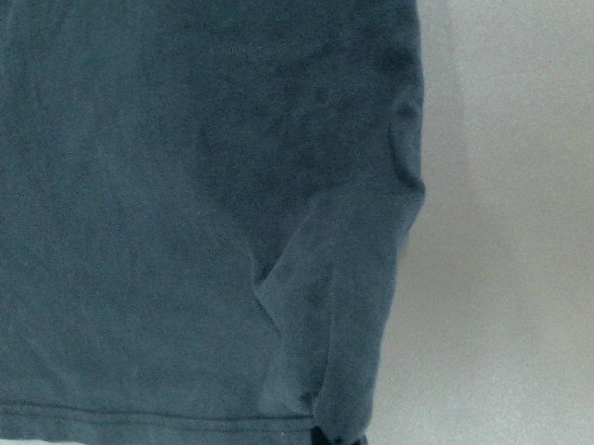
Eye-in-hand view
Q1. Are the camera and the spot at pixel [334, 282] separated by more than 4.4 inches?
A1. Yes

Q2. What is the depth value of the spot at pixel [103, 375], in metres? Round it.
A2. About 0.24 metres

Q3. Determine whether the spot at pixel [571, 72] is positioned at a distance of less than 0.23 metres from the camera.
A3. Yes

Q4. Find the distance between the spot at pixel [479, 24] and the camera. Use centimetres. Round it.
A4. About 18 centimetres

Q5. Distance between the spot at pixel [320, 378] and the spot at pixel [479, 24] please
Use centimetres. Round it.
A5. About 16 centimetres

